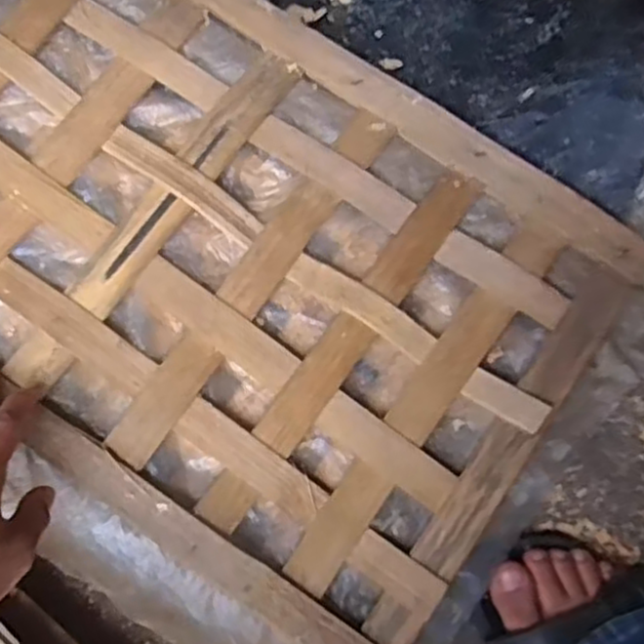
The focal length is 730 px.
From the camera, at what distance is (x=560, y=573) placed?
0.519 meters

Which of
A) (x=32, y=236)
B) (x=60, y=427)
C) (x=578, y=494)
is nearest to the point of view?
(x=60, y=427)

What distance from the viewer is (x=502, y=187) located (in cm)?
53.9

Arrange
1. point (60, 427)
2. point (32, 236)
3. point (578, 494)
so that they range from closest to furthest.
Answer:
point (60, 427)
point (32, 236)
point (578, 494)

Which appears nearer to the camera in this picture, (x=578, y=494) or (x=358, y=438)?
(x=358, y=438)

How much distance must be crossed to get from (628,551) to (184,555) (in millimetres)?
325

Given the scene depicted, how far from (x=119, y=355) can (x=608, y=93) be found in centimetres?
37.1

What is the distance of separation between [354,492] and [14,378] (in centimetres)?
23.3

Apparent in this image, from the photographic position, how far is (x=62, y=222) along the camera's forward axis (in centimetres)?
49.4

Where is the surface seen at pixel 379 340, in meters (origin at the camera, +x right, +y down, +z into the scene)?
(0.036, 0.014, 0.508)

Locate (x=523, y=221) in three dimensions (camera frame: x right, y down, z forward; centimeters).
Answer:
(13.5, -6.7, 53.7)

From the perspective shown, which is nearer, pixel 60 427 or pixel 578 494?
pixel 60 427

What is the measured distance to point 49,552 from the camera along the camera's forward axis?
1.410 feet

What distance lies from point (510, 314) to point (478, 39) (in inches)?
9.17

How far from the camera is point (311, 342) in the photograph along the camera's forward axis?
1.663 feet

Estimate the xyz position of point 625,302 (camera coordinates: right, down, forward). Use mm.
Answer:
(203, -11, 538)

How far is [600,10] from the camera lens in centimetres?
55.1

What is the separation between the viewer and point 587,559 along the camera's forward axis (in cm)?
53.0

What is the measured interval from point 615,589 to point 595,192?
0.892 ft

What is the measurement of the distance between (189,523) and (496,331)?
0.241 meters

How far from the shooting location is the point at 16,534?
357mm

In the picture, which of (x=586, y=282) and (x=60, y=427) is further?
(x=586, y=282)

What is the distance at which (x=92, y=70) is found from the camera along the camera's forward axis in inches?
21.25
